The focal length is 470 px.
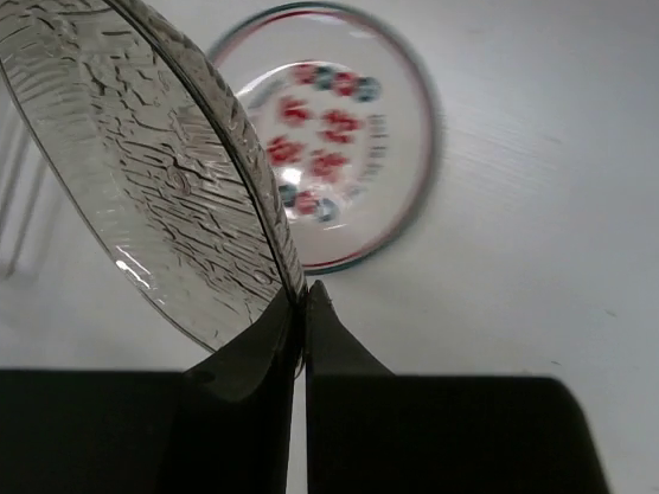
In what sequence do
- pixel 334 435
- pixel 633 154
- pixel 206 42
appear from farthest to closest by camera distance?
pixel 206 42 > pixel 633 154 > pixel 334 435

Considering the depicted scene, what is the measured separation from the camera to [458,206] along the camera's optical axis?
0.35m

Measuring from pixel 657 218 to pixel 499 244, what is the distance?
10.6 centimetres

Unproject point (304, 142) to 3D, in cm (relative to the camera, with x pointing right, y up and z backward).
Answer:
(-2.0, 8.1, -35.9)

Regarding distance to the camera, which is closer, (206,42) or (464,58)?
(464,58)

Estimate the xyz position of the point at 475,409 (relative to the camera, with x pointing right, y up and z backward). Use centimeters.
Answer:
(1.0, -1.1, -3.2)

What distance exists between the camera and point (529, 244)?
1.122ft

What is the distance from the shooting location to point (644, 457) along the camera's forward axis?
0.34 metres

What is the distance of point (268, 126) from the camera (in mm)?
364

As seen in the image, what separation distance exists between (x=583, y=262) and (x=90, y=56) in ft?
1.08

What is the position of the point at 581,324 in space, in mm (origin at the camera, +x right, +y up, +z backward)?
(183, -56, -338)

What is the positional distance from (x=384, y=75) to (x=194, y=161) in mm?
219

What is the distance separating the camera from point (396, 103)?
33.6 cm

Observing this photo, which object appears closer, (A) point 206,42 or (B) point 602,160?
(B) point 602,160

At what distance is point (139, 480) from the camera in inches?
1.16

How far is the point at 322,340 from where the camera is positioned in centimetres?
9.6

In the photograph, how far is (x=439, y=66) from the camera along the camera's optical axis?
34.7cm

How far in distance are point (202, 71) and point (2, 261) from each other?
44.0cm

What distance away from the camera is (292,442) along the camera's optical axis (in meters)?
0.05

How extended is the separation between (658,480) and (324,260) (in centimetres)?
28.8

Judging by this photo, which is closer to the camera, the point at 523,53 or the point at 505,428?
the point at 505,428

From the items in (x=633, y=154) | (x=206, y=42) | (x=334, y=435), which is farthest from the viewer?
(x=206, y=42)

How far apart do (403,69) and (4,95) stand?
0.38 m
